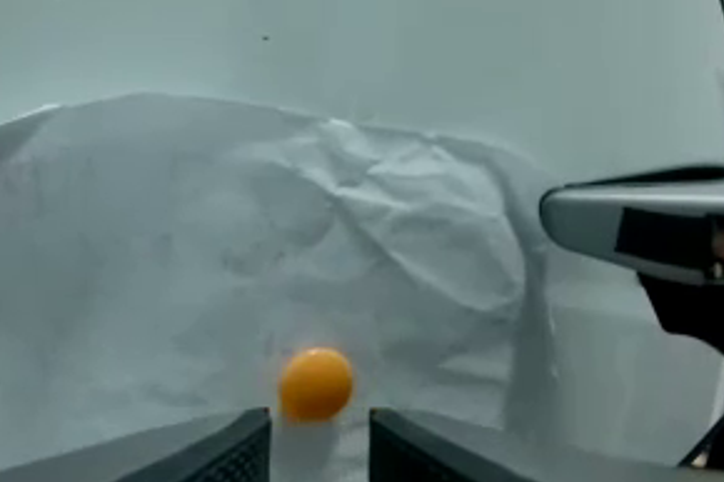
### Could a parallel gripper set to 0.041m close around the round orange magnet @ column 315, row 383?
yep

